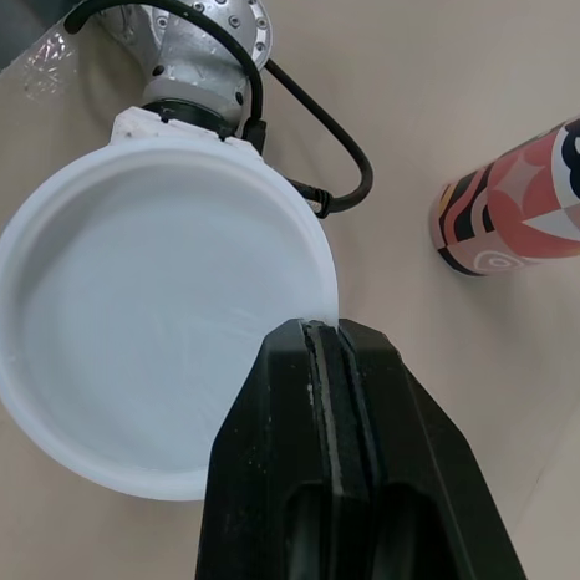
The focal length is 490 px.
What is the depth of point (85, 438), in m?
0.094
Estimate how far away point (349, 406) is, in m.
0.067
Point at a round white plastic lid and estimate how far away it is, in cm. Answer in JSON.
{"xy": [143, 273], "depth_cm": 10.2}
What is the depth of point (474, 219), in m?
0.262
